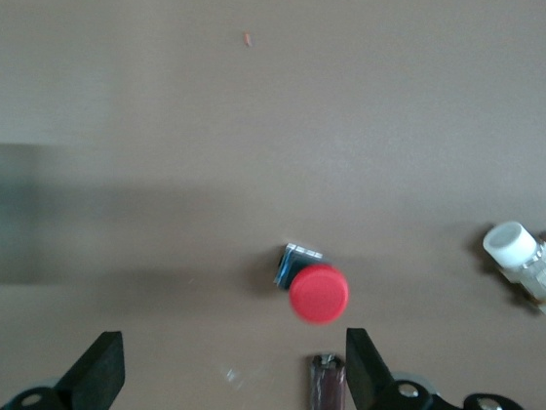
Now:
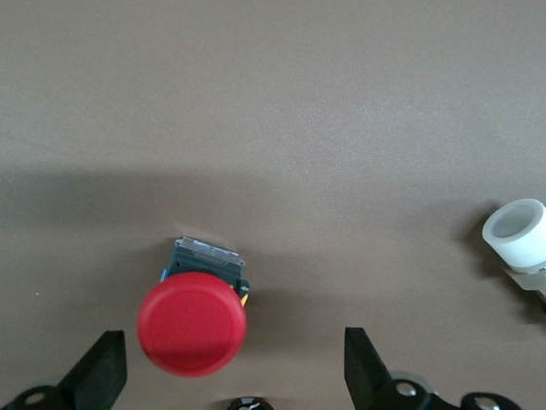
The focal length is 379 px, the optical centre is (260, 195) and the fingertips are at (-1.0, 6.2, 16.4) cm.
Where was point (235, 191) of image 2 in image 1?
[320, 213]
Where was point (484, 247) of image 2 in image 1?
[484, 253]
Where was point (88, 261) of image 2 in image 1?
[225, 260]
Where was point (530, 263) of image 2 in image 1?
[514, 264]
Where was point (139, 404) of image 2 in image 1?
[253, 357]
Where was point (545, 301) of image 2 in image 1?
[525, 290]
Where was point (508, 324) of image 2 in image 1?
[501, 306]
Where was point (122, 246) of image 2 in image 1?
[247, 251]
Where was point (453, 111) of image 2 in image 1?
[464, 160]
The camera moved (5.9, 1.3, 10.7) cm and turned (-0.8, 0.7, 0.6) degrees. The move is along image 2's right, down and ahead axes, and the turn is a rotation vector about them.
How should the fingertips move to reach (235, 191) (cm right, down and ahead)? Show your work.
Same point in image 1: (320, 213)
Lens distortion: small
With the camera's turn undone = (320, 213) rotated by (0.8, -0.7, -0.6) degrees = (315, 207)
Disparity in x = 315 - 235 = 80 px
Pixels from centre = 315 - 260 = 55 px
Depth = (focal length · move right - pixels from centre · move ahead) / disparity = (379 · 5.9 - 55 · 10.7) / 80 = (2236.1 - 588.5) / 80 = 1647.6 / 80 = 20.6 cm
Right of the camera = (x - centre x) · depth / focal length = (235 - 260) · 20.6 / 379 = -1.4 cm
Down from the camera = (y - centre y) · depth / focal length = (191 - 195) · 20.6 / 379 = -0.2 cm
From the fingertips = (right, down, depth) - fingertips = (-1.4, -0.2, 20.6) - (-1.0, 6.2, 16.4) = (-0.4, -6.4, 4.2) cm
If I closed now, would that point be between the fingertips? no
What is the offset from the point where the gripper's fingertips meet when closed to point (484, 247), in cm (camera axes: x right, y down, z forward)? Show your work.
Same point in image 1: (484, 253)
Lens distortion: small
With the camera's turn undone = (484, 253) rotated by (0.8, -0.7, -0.6) degrees = (478, 245)
Disparity in x = 478 - 484 = -6 px, too small to triangulate
Depth ≈ 22.0 cm
Right of the camera = (x - centre x) · depth / focal length = (484 - 260) · 22.0 / 379 = 13.0 cm
Down from the camera = (y - centre y) · depth / focal length = (247 - 195) · 22.0 / 379 = 3.0 cm
From the fingertips = (right, down, depth) - fingertips = (13.0, 3.0, 22.0) - (-1.0, 6.2, 16.4) = (14.0, -3.2, 5.6) cm
If I closed now, would that point be between the fingertips? no
